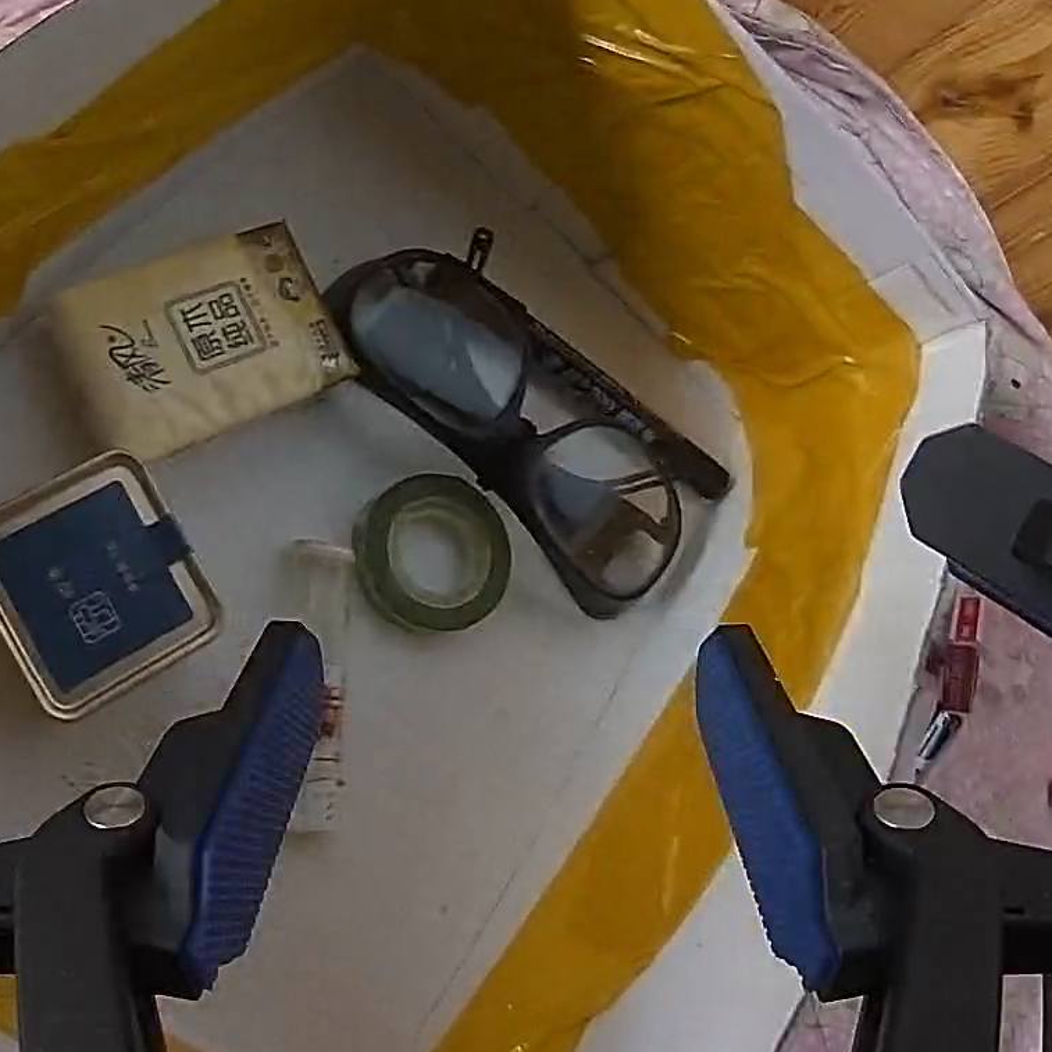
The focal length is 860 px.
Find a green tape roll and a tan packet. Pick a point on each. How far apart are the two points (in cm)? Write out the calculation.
Green tape roll: at (425, 503), depth ≈ 25.8 cm
Tan packet: at (202, 339), depth ≈ 21.9 cm
Difference across the image ≈ 7.4 cm
Depth difference = 25.8 - 21.9 = 3.9 cm
Distance = √(difference across the image² + depth difference²) = √(7.4² + 3.9²) = 8.4 cm
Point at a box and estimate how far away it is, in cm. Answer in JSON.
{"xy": [503, 1011], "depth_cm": 18.9}
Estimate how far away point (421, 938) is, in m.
0.22
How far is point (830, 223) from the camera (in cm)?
26.3
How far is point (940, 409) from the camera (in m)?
0.24
